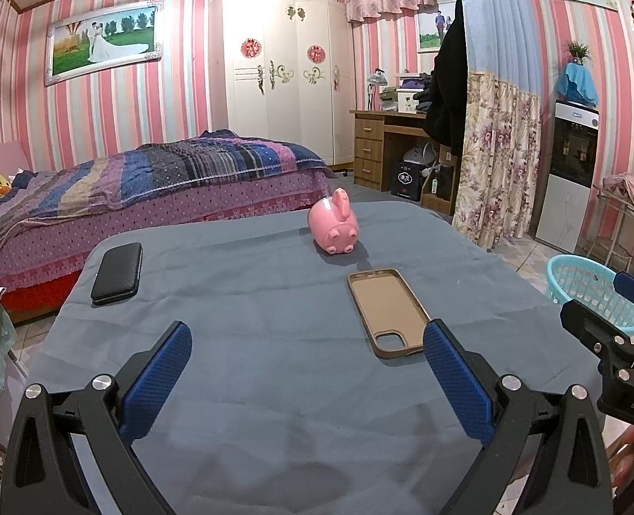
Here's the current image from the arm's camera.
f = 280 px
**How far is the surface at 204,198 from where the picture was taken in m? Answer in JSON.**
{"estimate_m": 1.15}

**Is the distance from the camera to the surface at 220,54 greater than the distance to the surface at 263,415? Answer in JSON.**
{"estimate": true}

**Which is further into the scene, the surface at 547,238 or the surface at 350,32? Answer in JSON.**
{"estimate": "surface at 350,32"}

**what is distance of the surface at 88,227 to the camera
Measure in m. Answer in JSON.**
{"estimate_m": 0.88}

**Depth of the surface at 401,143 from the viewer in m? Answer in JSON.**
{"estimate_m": 2.36}

